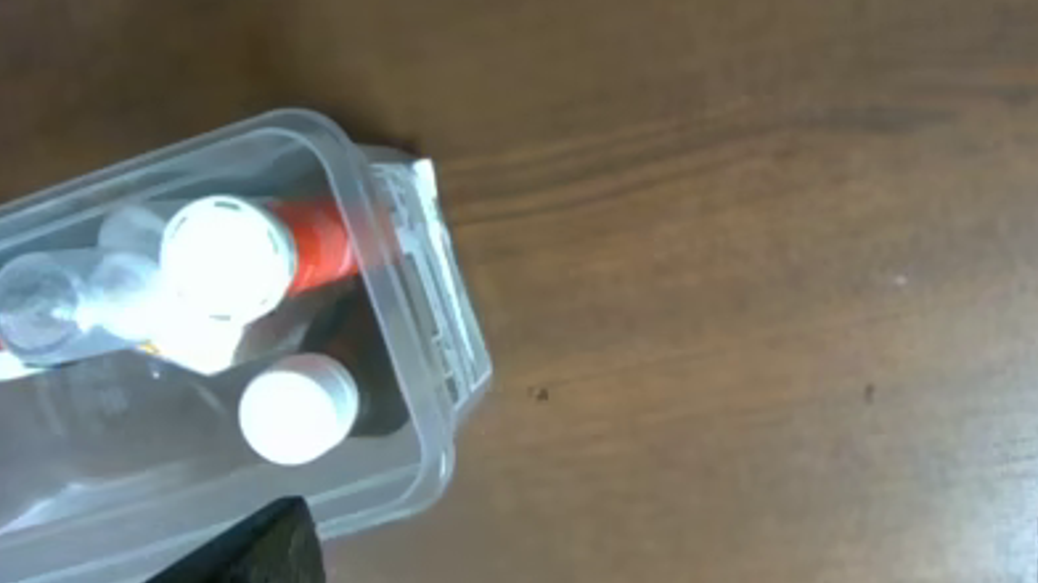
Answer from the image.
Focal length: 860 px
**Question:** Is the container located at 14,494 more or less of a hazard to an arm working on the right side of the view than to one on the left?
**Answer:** Less

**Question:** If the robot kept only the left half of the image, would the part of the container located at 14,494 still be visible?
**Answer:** Yes

